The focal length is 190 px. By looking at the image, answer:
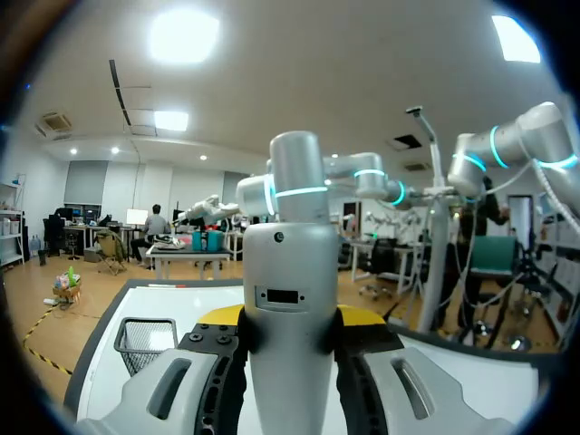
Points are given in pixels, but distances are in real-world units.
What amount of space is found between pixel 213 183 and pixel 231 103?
2.997 metres

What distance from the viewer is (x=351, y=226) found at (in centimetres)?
516.1

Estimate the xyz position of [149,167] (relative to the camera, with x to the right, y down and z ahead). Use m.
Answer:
(-3.616, -1.430, 3.642)

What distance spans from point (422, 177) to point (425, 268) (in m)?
2.278

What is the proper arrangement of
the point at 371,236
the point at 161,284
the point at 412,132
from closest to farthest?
1. the point at 161,284
2. the point at 412,132
3. the point at 371,236

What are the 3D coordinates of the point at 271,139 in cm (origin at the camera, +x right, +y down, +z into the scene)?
(-43.9, -160.7, 335.5)

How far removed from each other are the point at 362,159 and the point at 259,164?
168.95 inches

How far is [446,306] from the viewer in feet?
4.399

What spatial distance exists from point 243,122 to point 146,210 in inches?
124.77

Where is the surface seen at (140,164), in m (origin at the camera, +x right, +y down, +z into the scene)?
(-3.844, -1.498, 3.485)

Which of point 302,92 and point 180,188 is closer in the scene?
point 302,92

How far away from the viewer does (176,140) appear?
3.069m

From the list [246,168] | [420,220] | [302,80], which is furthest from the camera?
[246,168]

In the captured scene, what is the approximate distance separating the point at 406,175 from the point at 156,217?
6002mm

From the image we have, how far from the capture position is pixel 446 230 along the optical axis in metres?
0.769

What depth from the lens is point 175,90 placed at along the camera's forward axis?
1666 millimetres

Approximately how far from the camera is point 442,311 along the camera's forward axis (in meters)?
1.349

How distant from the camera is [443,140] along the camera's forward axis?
2.304 metres

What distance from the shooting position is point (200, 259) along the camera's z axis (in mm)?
1362

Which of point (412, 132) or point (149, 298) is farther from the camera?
point (412, 132)

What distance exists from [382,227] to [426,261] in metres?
1.194

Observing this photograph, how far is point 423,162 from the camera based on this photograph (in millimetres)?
3418

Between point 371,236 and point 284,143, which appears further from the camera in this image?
point 371,236
